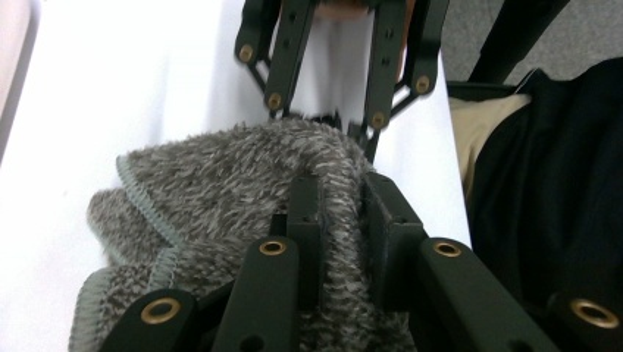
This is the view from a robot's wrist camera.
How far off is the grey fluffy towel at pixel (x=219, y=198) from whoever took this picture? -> Approximately 12 centimeters.
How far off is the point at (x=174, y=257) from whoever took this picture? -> Approximately 10 centimeters.
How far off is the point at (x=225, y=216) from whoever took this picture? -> Approximately 11 centimeters.
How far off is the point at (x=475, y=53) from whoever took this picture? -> Approximately 99 centimeters.
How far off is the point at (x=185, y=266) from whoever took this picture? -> Approximately 10 centimeters.
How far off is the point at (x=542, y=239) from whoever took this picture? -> Approximately 24 centimeters.
